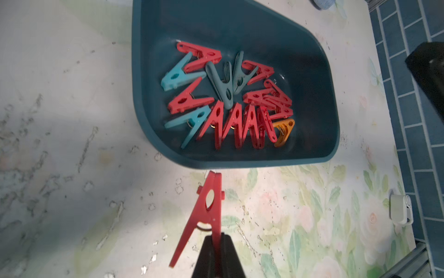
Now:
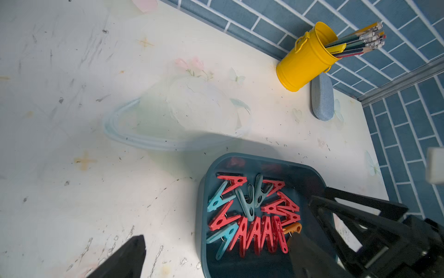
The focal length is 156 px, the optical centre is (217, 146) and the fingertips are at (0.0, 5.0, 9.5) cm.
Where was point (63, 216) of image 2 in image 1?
out of view
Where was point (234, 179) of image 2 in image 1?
[202, 51]
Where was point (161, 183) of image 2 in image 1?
[85, 42]
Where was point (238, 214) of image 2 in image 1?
[209, 97]
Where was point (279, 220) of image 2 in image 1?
[266, 111]
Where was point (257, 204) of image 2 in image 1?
[237, 88]
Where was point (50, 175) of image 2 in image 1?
out of view
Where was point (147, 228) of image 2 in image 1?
[67, 102]
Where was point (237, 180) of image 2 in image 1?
[207, 53]
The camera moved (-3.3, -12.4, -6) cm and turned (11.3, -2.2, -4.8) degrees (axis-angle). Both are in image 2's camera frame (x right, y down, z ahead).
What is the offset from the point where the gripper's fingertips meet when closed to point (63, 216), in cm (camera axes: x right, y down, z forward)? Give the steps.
Match in image 1: out of view, so can't triangulate
Depth ≈ 18.0 cm
Right of the camera ≈ -17.9 cm
Down from the camera ≈ 7.5 cm
From the fingertips = (right, down, depth) − fingertips = (-17.9, 7.5, 18.0) − (0.0, 5.0, 9.5) = (-17.9, 2.5, 8.5) cm
Between the fingers? no
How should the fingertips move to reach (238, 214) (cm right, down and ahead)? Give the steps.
Match in image 1: (209, 97)
Lens distortion: small, but non-square pixels can throw off triangulation
Depth ≈ 26.9 cm
Right of the camera ≈ 3.6 cm
Down from the camera ≈ 10.9 cm
From the fingertips = (right, down, depth) − fingertips = (3.6, 10.9, 26.9) − (0.0, 5.0, 9.5) = (3.6, 5.9, 17.4) cm
Between the fingers? no
